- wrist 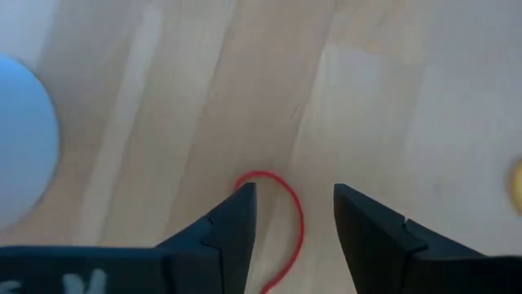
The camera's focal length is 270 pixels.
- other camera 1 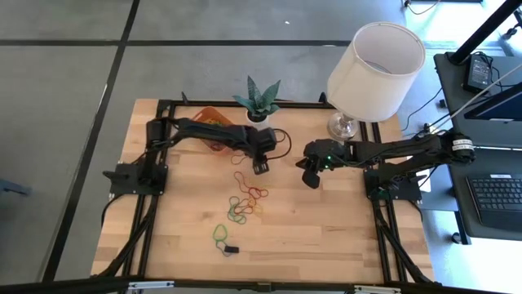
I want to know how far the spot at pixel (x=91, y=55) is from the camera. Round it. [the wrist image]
Roughly 14 centimeters
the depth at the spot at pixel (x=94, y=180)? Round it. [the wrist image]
Roughly 13 centimeters
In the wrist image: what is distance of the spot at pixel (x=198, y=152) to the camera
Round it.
Roughly 13 centimeters
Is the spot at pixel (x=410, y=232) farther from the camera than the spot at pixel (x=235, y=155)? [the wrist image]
No
